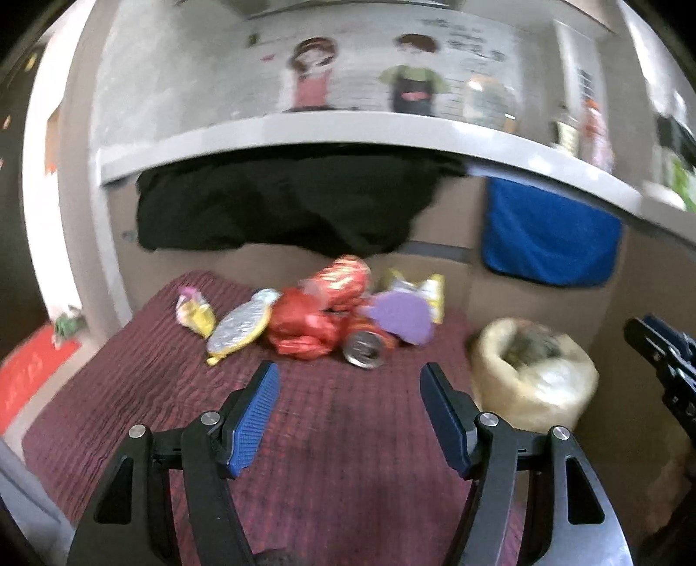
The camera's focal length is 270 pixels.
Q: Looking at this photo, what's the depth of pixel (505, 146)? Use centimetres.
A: Around 32.2 centimetres.
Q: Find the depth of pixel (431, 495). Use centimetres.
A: Around 18.5 centimetres.
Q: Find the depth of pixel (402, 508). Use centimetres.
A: Around 17.5 centimetres.
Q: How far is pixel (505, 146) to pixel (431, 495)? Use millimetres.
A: Around 471 millimetres.
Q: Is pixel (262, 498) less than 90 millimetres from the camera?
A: No.
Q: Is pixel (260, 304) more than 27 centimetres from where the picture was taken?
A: Yes.
